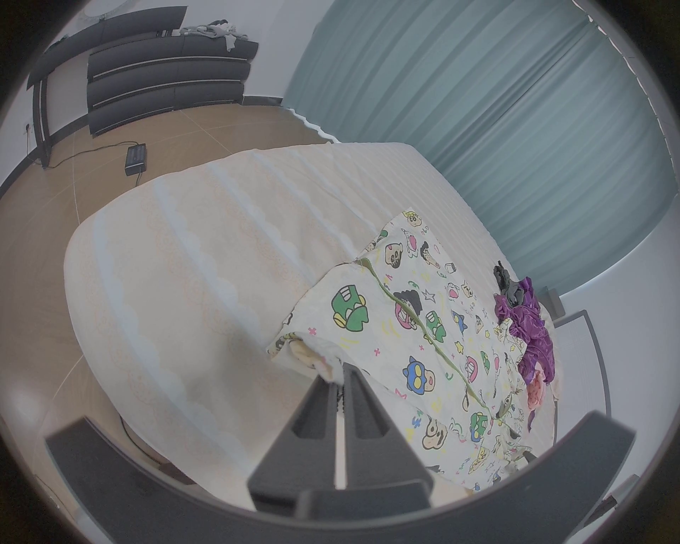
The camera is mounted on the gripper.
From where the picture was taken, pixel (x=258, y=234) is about 7.1 in away.
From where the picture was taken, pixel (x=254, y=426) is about 3.9 in away.
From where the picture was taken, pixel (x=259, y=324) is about 5.5 in away.
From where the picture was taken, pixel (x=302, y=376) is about 5.3 in away.
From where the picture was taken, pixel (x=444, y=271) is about 13.8 in away.
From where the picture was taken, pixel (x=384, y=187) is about 16.0 in away.
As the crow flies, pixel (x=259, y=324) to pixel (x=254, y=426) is 3.1 in.
